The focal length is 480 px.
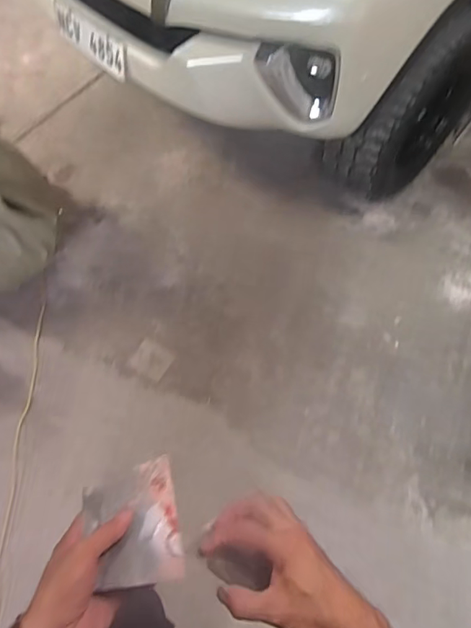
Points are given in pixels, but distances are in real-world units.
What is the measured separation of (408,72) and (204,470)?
1.416m

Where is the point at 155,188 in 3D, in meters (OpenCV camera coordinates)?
(-0.346, -0.543, 2.070)

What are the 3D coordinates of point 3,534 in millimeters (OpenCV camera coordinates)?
(-597, 567, 1255)

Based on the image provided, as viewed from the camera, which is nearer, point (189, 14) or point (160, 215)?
point (189, 14)

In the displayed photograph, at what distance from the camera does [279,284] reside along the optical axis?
184.3cm

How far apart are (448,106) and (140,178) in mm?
1335

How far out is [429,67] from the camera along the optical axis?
5.093 ft

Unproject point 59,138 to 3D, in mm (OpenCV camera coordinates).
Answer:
(-792, -791, 2153)

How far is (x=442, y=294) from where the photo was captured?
6.193ft

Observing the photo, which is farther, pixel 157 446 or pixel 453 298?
pixel 453 298

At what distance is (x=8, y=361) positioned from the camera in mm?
1508

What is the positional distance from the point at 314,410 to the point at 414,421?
0.322m

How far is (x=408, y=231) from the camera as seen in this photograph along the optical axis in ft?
6.824

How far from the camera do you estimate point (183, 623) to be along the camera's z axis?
3.826 feet

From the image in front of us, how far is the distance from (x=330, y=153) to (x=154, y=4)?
84.6cm

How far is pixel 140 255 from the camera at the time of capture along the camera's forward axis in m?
1.883

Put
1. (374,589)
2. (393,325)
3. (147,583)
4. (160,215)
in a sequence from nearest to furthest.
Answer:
(147,583) < (374,589) < (393,325) < (160,215)

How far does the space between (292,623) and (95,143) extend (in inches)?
84.81

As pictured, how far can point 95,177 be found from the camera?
80.55 inches

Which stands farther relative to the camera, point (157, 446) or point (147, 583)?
point (157, 446)

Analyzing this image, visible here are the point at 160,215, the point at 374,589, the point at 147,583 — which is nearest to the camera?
the point at 147,583

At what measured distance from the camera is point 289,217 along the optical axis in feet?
6.831

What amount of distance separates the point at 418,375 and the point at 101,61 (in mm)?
1496
